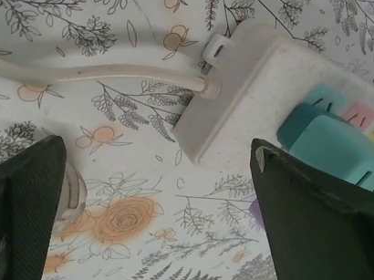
> What forward advance puts the fingertips level with the strip at 248,85?
3.0 centimeters
> Side of the strip at 248,85 with respect to the end effector: left or right?
right
